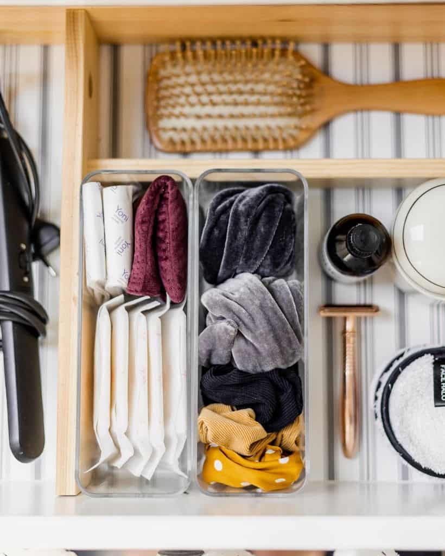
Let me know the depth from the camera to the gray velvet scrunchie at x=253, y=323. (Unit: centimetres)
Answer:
60.7 centimetres.
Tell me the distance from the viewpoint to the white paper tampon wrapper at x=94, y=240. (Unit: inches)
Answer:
24.3 inches.
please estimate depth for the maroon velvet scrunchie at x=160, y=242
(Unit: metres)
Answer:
0.620 metres.
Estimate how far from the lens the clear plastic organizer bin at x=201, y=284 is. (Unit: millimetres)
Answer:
641 millimetres.
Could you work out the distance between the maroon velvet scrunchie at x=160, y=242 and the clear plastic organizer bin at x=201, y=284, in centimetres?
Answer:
4.6 centimetres.
